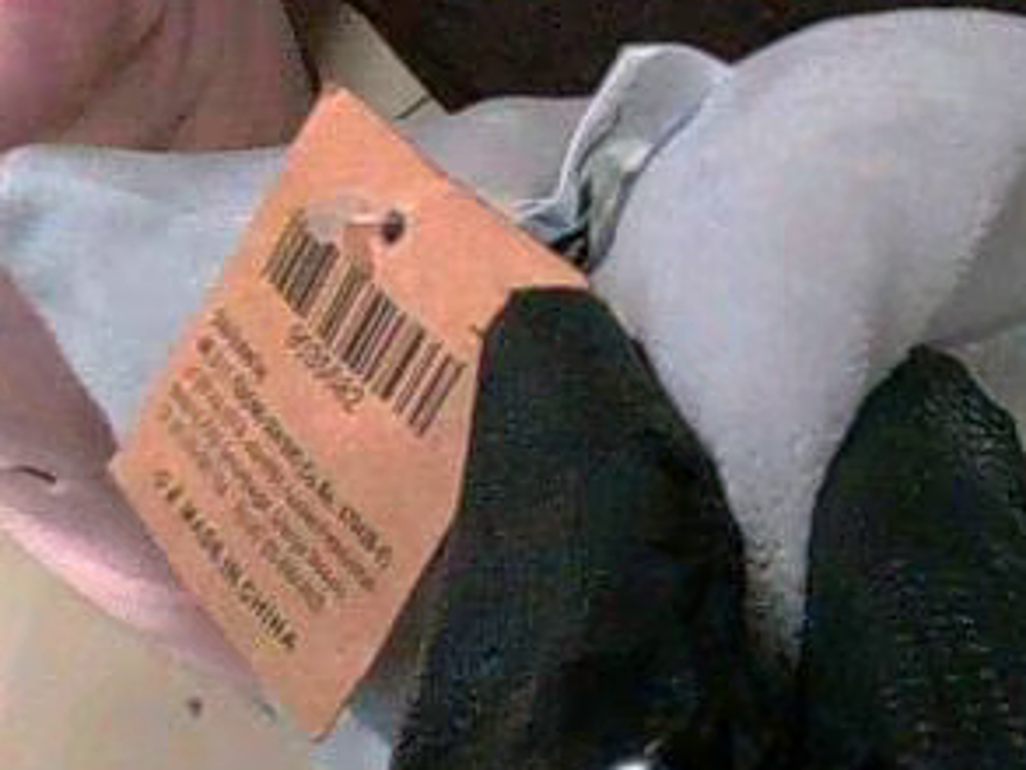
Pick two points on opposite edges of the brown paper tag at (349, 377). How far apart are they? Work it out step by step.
Physical span ≈ 4.3 cm
Endpoints: (211, 616), (460, 186)
Span in pixels = √((460 - 211)² + (616 - 186)²) = 497 px
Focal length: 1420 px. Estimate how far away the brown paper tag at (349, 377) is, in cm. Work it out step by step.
Distance from the camera = focal length · physical span / span in pixels = 1420 · 4.3 / 497 = 12.3 cm
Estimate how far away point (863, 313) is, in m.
0.083
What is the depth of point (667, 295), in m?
0.089
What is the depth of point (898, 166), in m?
0.093
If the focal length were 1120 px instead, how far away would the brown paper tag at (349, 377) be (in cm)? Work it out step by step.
Distance from the camera = focal length · physical span / span in pixels = 1120 · 4.3 / 497 = 9.7 cm
